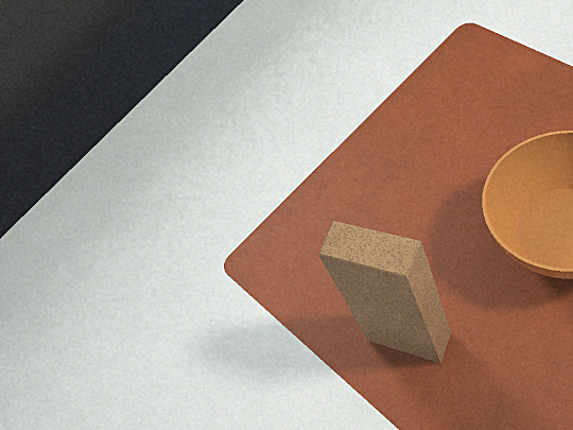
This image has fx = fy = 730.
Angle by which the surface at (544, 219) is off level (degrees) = 0
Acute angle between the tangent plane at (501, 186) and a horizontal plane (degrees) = 69
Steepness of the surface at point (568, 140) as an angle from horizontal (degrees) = 79
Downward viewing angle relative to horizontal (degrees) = 53
